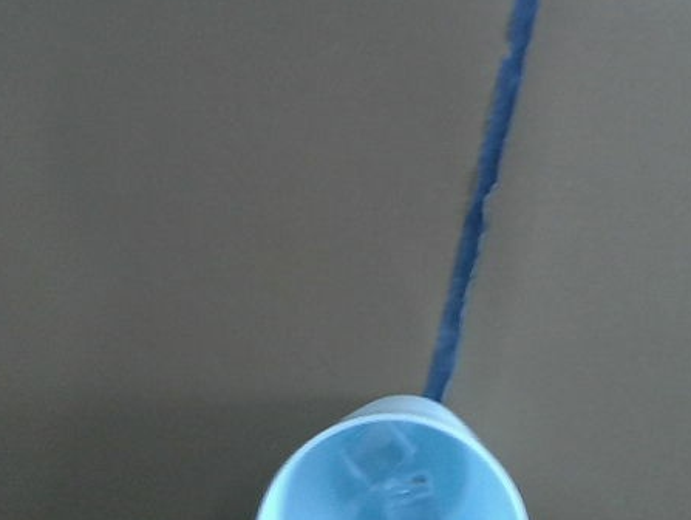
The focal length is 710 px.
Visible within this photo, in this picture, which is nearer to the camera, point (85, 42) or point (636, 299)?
point (636, 299)

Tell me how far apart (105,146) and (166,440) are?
120mm

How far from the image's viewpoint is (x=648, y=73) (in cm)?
27.0

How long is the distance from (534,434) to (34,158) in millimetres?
228

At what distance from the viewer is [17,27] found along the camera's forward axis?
29.8 centimetres

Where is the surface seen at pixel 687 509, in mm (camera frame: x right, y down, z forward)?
(133, 97, 271)

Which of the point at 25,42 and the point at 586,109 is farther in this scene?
the point at 25,42

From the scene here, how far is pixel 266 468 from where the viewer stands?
28.9cm

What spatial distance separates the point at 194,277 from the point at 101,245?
40mm

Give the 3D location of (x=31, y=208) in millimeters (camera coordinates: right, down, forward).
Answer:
(-126, -21, 299)

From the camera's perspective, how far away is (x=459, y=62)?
278 mm

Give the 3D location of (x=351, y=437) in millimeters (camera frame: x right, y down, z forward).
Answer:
(3, 68, 278)

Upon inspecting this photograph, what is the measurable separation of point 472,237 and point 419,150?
0.132 feet

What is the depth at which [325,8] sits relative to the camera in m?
0.284

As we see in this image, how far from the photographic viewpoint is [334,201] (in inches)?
11.21

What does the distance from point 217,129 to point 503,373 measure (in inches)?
5.88

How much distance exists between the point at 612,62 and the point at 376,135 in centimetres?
9.7

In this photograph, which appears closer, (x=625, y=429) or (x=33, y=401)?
(x=625, y=429)

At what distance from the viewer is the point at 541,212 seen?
0.904 feet

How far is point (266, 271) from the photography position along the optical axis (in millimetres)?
288

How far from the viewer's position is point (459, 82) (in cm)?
27.8
